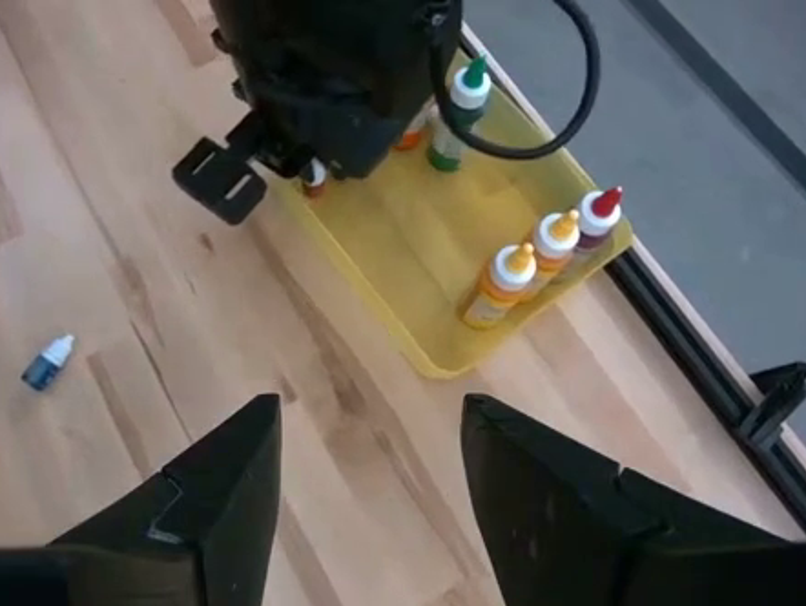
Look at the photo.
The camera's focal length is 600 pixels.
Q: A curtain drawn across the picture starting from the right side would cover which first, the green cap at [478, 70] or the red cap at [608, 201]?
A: the red cap
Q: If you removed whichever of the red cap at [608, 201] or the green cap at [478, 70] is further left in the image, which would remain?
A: the red cap
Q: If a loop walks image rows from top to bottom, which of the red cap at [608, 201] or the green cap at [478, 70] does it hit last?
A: the red cap
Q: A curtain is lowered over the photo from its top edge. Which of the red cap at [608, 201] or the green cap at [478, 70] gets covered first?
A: the green cap
